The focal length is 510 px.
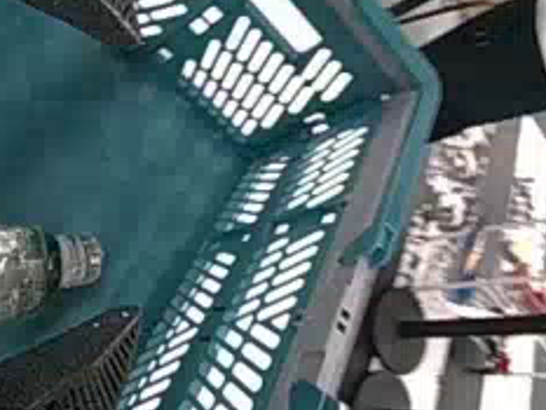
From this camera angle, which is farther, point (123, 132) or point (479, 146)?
point (479, 146)

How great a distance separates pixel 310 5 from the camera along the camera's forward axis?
1.262 feet

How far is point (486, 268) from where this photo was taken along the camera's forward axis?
1818mm

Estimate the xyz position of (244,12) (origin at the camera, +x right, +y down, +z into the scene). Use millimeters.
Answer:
(-23, -159, 418)

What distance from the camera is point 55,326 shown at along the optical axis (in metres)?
0.429

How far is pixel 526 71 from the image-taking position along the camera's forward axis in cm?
121.9

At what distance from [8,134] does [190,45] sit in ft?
0.549

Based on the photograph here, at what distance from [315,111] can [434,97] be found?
125 millimetres

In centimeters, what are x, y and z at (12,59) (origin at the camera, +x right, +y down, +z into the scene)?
(-21.2, -12.1, 44.3)

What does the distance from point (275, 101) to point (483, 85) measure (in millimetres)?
1018

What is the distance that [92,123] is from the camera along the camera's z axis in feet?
1.555

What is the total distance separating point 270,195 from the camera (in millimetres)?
460

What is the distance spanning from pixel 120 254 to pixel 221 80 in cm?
18.2

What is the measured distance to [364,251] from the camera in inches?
12.28

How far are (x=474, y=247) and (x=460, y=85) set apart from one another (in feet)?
2.548

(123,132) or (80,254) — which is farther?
(123,132)

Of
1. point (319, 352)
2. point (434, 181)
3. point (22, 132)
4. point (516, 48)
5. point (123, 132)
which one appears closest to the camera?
point (319, 352)

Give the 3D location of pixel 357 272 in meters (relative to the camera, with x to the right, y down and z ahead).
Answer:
(0.052, 0.041, 0.310)

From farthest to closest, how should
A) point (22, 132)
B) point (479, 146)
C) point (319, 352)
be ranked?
point (479, 146) → point (22, 132) → point (319, 352)

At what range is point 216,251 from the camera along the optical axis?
0.475 m

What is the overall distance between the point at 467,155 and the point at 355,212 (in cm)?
240.9

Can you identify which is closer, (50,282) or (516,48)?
(50,282)

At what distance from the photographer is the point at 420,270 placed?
6.873ft
